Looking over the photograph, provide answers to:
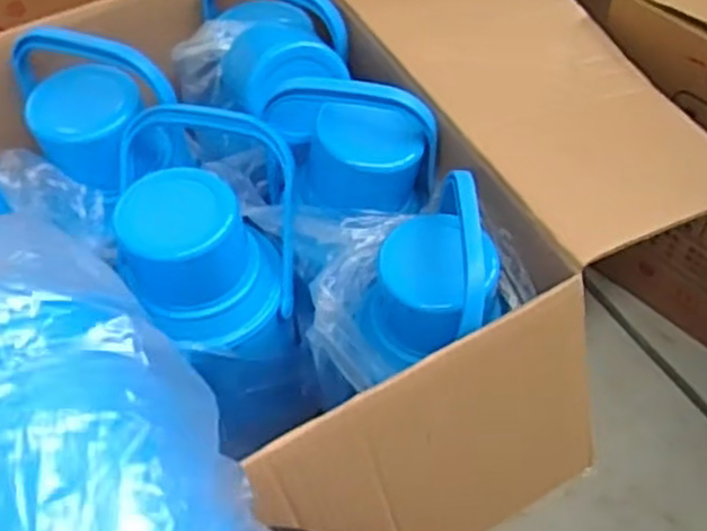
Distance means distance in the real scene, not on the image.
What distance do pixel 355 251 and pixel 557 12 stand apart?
35.9 cm

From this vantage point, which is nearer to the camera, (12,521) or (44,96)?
(12,521)

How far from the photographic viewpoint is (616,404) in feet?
3.282

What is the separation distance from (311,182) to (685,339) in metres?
0.568

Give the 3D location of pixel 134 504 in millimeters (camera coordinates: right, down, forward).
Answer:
(-93, 106, 371)

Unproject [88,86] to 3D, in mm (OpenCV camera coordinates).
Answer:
(-241, -166, 821)

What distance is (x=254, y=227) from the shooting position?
79.8 centimetres

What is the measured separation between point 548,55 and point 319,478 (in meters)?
0.496

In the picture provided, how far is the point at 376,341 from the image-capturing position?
0.720 meters

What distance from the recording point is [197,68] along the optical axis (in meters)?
0.844

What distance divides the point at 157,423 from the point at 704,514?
0.793 meters

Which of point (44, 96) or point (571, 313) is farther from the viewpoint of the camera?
point (44, 96)

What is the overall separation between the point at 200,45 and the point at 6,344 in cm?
50.8

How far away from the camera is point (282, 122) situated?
2.534ft

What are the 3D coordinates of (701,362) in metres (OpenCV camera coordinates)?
(0.468, 0.131, 1.024)

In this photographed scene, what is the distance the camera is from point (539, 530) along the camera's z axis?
95.7 centimetres

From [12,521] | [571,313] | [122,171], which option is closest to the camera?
[12,521]

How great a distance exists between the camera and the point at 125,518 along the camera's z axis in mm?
369

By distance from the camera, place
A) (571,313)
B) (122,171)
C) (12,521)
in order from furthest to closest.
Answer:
(122,171) → (571,313) → (12,521)

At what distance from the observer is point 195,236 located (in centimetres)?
73.5

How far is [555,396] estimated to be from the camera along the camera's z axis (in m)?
0.694

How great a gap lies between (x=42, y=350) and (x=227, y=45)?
0.496m
